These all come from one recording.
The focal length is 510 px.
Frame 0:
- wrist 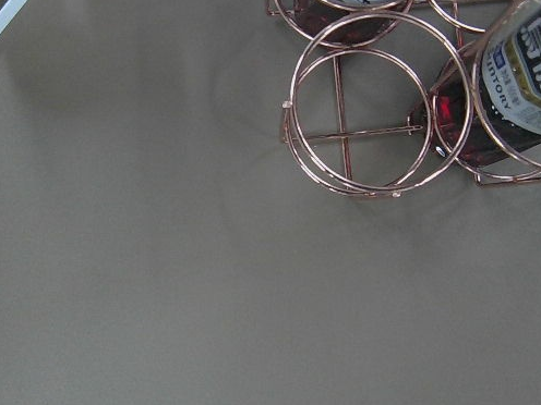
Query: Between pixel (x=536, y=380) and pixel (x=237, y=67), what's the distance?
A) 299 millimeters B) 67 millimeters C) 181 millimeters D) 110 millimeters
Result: A
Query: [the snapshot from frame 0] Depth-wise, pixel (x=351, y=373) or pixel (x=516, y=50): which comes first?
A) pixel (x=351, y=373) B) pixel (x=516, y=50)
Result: B
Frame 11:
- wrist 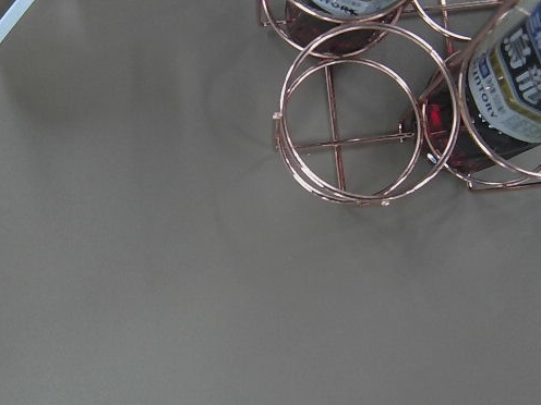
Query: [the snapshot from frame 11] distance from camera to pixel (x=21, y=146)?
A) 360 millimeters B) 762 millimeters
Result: A
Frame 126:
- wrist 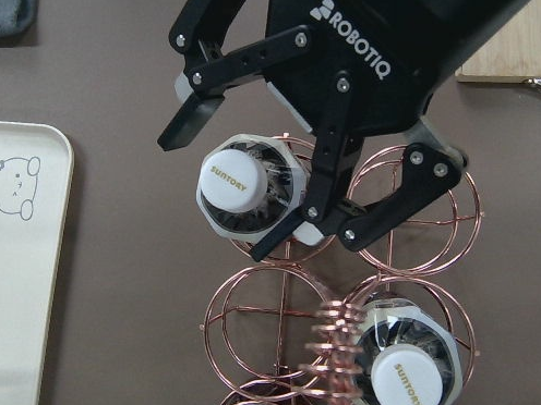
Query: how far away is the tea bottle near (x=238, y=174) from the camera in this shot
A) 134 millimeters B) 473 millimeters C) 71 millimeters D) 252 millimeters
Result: D
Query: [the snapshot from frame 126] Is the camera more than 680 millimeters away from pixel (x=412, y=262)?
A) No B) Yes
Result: A
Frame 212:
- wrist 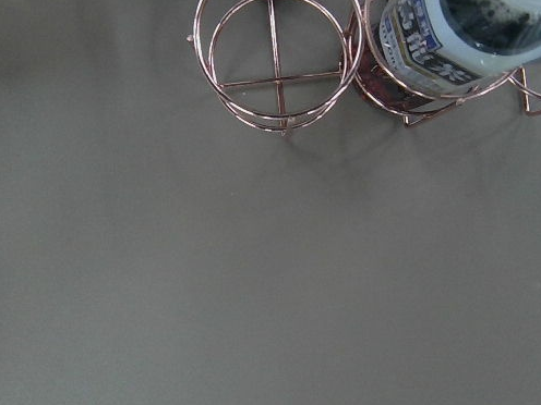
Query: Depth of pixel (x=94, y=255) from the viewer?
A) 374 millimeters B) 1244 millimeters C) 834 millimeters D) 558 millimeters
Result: A
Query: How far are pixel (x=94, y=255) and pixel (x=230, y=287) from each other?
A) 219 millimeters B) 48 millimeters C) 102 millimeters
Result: C
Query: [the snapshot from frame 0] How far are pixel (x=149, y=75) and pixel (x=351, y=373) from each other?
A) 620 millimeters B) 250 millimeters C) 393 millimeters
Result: B
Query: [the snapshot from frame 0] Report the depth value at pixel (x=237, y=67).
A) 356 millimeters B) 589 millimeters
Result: A
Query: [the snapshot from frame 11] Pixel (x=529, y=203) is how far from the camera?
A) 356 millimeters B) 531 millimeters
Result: A
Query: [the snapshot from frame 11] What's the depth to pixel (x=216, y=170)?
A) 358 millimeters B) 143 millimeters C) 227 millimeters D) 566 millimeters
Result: A
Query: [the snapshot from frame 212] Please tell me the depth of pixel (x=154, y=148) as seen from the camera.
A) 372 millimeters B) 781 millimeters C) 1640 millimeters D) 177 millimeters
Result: A
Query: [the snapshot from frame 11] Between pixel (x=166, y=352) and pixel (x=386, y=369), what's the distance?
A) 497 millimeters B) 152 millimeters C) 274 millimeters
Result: B
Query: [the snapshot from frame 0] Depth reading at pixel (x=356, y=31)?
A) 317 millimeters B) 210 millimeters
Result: A
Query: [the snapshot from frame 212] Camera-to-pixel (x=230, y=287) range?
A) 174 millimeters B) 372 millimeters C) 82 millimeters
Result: B
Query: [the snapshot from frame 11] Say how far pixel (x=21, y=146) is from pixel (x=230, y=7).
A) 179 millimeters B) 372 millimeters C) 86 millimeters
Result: A
